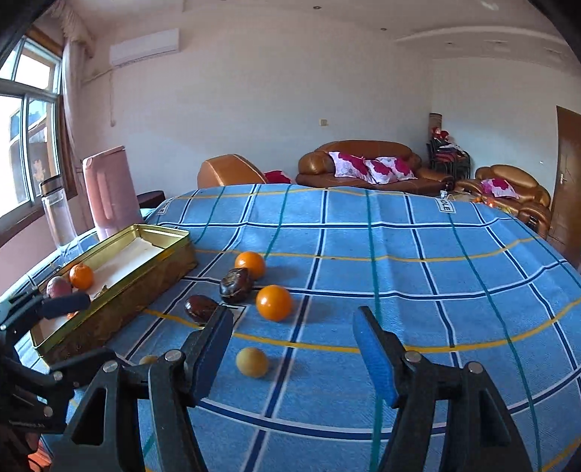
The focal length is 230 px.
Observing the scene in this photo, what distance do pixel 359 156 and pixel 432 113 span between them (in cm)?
241.7

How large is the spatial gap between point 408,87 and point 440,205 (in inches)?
158.89

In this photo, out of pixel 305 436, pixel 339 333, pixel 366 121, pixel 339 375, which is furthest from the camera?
pixel 366 121

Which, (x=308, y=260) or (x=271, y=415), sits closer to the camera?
(x=271, y=415)

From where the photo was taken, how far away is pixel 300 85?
2.40 metres

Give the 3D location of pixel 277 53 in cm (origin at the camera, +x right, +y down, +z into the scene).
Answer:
(-15.9, -221.3, 211.9)

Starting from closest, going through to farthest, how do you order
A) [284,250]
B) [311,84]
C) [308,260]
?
[308,260] < [284,250] < [311,84]

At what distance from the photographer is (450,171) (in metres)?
2.92

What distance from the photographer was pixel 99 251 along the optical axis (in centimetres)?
32.0

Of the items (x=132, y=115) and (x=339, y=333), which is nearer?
(x=339, y=333)

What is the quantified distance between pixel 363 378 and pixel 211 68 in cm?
280.6

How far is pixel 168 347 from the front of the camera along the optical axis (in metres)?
0.18

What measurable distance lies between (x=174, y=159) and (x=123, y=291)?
2.41 meters

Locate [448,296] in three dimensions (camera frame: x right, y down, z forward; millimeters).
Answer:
(188, 68, 219)

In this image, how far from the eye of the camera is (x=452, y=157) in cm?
282.4

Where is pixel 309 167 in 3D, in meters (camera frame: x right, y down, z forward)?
(0.218, -0.791, 2.560)

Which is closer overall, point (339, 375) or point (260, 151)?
point (339, 375)

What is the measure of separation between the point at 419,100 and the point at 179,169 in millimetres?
4045

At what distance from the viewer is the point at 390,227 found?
35.3cm

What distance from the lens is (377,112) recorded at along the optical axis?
2933 mm

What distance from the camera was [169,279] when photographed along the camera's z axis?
11.00 inches

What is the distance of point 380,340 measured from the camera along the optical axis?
82mm

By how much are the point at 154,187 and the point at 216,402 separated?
259.2 cm
